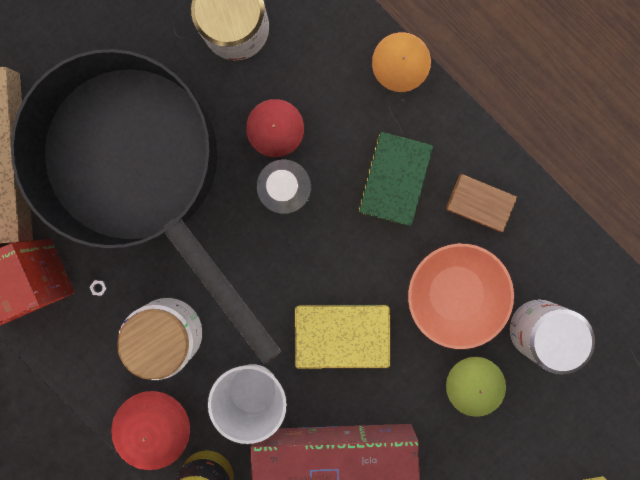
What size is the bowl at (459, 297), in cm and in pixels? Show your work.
Physical size ≈ 11.4 cm
Opposite edges: (424, 333), (498, 259)
Apparent size = √((498 − 424)² + (333 − 259)²) = 105 px
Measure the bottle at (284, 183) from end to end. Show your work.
Physical size ≈ 5.3 cm
Opposite edges: (284, 160), (284, 213)
Apparent size = 213 − 160 = 53 px
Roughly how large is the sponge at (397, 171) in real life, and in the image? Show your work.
Physical size ≈ 9.0 cm
Opposite edges: (385, 218), (406, 138)
Apparent size = √((406 − 385)² + (218 − 138)²) = 83 px
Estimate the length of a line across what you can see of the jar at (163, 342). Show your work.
Physical size ≈ 7.5 cm
Opposite edges: (133, 312), (185, 364)
Apparent size = √((185 − 133)² + (364 − 312)²) = 74 px
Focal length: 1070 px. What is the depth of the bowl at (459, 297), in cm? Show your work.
Distance = focal length × physical size ÷ apparent size = 1070 × 11.4 ÷ 105 = 116.2 cm
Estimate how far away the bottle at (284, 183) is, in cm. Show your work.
Distance = focal length × physical size ÷ apparent size = 1070 × 5.3 ÷ 53 = 107.0 cm
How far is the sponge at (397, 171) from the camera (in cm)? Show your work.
Distance = focal length × physical size ÷ apparent size = 1070 × 9.0 ÷ 83 = 116.0 cm
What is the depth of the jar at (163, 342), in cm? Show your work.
Distance = focal length × physical size ÷ apparent size = 1070 × 7.5 ÷ 74 = 108.4 cm
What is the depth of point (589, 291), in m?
1.197
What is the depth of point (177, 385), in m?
1.200
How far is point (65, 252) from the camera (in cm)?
119.6
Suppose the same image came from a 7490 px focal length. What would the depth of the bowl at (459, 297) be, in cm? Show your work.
Distance = focal length × physical size ÷ apparent size = 7490 × 11.4 ÷ 105 = 813.2 cm
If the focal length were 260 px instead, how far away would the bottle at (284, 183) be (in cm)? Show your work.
Distance = focal length × physical size ÷ apparent size = 260 × 5.3 ÷ 53 = 26.0 cm
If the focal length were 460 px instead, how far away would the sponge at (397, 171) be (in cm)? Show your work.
Distance = focal length × physical size ÷ apparent size = 460 × 9.0 ÷ 83 = 49.9 cm
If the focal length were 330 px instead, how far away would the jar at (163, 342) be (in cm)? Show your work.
Distance = focal length × physical size ÷ apparent size = 330 × 7.5 ÷ 74 = 33.4 cm
